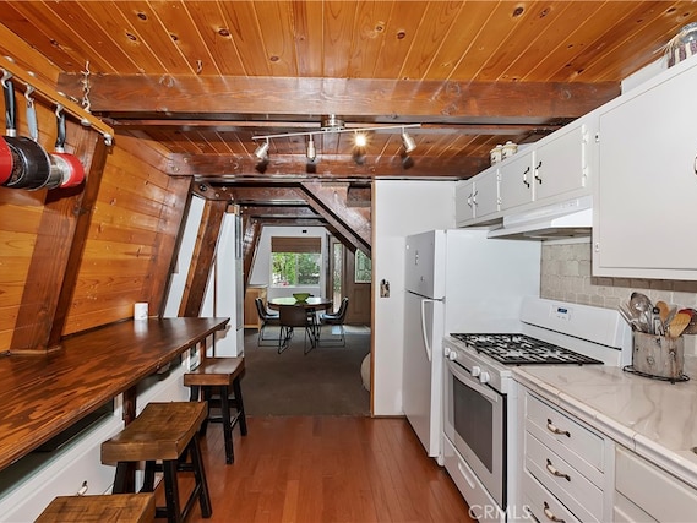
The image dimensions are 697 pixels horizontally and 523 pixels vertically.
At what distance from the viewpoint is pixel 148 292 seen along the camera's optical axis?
305 cm

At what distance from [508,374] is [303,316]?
14.0ft

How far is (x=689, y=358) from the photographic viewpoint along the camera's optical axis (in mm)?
1660

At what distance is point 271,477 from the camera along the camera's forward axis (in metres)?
2.51

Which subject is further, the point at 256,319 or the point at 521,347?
the point at 256,319

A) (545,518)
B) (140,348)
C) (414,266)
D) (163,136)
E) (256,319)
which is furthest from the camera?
(256,319)

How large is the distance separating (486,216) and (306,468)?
225cm

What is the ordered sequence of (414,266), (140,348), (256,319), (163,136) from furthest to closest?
(256,319) > (414,266) > (163,136) > (140,348)

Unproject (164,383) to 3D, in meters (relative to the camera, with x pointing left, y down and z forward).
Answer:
(1.39, 0.92, 2.71)

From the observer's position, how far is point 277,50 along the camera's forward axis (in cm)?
151

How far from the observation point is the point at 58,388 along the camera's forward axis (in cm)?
132

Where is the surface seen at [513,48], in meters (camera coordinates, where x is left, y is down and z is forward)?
(-0.68, -0.88, 1.55)

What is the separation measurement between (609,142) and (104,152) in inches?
89.9

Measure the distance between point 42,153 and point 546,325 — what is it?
2.68 m

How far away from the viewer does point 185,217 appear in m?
3.13

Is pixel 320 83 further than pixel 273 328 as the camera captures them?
No

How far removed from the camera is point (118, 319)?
9.07ft

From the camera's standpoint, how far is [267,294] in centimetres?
837

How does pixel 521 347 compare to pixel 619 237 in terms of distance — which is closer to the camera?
pixel 619 237

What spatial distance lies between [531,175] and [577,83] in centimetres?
49

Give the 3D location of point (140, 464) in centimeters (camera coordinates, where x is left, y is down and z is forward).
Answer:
(132, 128, 226)

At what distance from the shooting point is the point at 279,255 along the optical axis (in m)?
8.63

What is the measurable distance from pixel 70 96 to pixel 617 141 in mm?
2371
